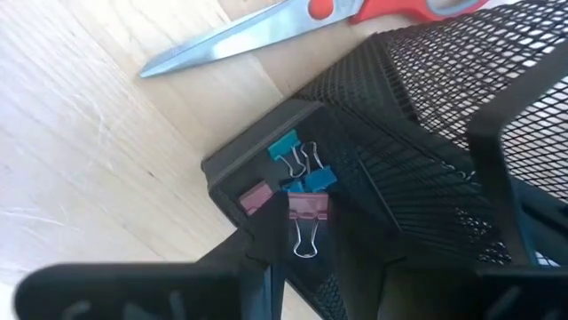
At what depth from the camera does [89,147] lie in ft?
0.388

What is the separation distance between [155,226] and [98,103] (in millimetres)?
59

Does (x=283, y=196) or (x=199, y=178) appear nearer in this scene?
(x=283, y=196)

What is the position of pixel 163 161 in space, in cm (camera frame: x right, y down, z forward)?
(-5.3, 0.1, 12.9)

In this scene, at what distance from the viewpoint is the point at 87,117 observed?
115 millimetres

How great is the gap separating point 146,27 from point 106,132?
0.046m

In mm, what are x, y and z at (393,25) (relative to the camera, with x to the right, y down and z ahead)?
(58, -70, 150)

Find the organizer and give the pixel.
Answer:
(426, 116)

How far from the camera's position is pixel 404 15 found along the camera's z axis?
148 millimetres

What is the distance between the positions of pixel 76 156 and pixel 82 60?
0.127 ft

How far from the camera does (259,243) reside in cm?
6.5

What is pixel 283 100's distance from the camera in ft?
0.458

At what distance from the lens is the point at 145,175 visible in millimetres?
128

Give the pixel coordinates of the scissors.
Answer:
(293, 28)

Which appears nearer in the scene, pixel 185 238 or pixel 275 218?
pixel 275 218

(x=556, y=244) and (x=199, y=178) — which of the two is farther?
(x=199, y=178)

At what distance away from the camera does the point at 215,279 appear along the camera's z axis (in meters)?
0.035

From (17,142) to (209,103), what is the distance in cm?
7.5

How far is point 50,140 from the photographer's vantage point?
0.113 meters

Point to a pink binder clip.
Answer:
(306, 213)
